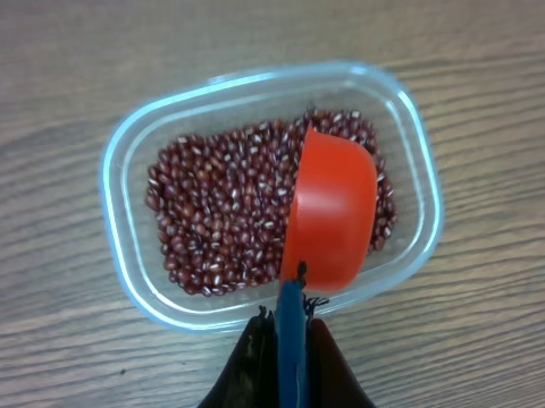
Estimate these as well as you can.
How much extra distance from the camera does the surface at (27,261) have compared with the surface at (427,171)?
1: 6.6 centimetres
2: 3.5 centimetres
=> 1
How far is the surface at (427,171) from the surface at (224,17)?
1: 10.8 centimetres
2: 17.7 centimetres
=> 2
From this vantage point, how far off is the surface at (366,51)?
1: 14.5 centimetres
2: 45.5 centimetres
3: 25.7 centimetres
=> 3
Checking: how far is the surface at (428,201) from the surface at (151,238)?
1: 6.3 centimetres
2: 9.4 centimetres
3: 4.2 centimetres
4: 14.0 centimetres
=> 4
